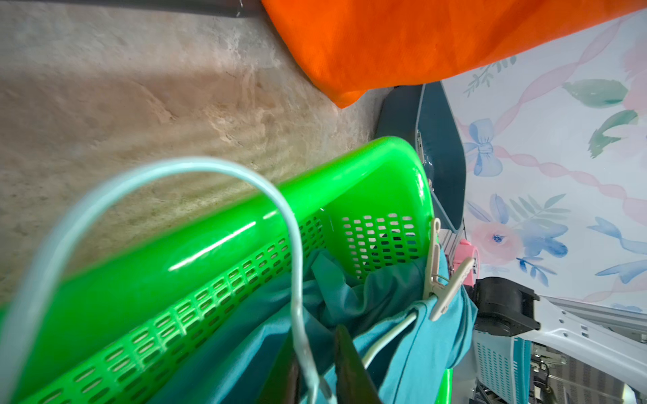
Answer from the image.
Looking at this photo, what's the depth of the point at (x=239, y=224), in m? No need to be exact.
0.07 metres
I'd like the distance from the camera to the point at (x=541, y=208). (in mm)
566 millimetres
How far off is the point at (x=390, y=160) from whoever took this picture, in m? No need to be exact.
0.15 metres
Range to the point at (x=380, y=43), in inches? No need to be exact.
6 inches
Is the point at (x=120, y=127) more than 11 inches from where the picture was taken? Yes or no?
no
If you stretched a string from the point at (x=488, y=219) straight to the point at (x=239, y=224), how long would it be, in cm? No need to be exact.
78 centimetres
